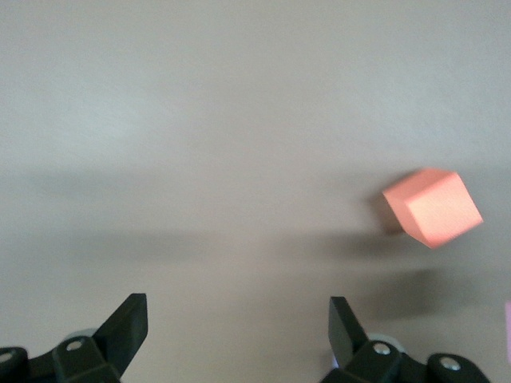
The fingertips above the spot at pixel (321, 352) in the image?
yes
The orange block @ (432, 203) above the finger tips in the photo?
yes
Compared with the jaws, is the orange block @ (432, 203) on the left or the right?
right
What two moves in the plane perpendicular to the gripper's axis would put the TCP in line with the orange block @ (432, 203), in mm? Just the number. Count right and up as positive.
[185, 40]
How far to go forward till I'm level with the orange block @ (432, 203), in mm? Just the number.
149
